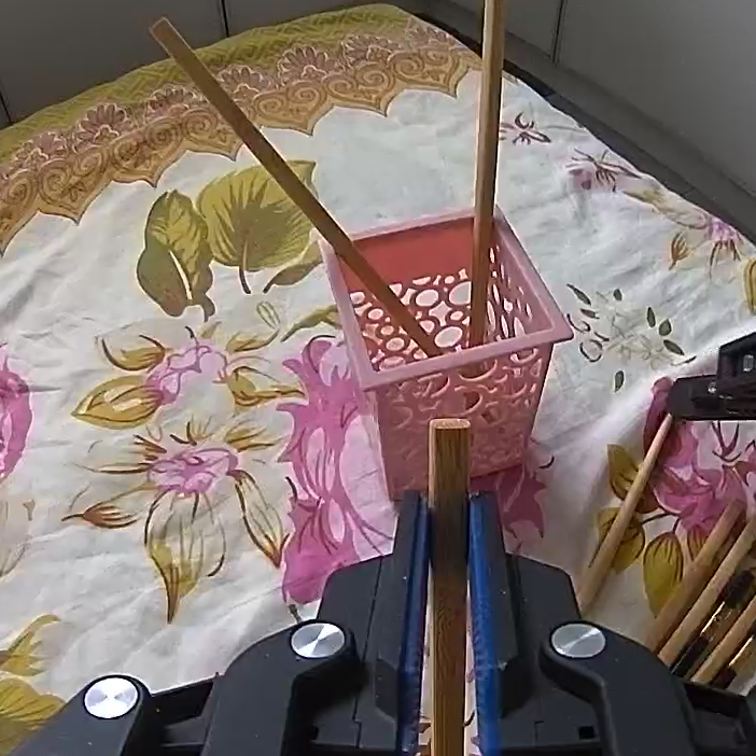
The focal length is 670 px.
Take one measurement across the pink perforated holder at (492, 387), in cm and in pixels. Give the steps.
True span ≈ 11.9 cm
Edges: (427, 219), (496, 471)
Apparent span = √((496 − 427)² + (471 − 219)²) = 261 px
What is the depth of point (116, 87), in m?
0.490
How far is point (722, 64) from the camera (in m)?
0.764
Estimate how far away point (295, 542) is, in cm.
28.7
